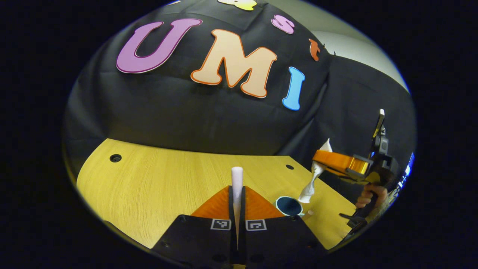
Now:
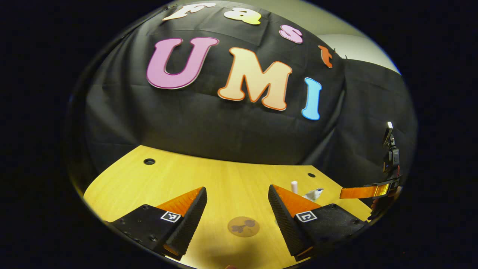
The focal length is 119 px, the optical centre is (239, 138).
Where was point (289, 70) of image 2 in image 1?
[274, 57]
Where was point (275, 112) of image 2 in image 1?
[254, 99]
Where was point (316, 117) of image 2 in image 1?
[297, 107]
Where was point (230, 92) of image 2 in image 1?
[205, 75]
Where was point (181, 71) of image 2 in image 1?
[152, 52]
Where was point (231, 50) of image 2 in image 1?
[214, 31]
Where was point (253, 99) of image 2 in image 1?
[231, 84]
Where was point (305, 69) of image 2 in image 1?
[291, 59]
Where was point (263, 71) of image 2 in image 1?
[245, 55]
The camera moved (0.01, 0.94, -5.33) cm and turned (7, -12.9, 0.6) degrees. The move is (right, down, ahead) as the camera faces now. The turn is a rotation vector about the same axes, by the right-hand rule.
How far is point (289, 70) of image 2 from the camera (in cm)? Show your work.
Match in image 1: (274, 57)
Lens distortion: too large to triangulate
Depth by eye ≈ 49.3 cm
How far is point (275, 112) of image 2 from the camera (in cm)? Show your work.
Match in image 1: (254, 99)
Lens distortion: too large to triangulate
Depth by eye ≈ 55.3 cm
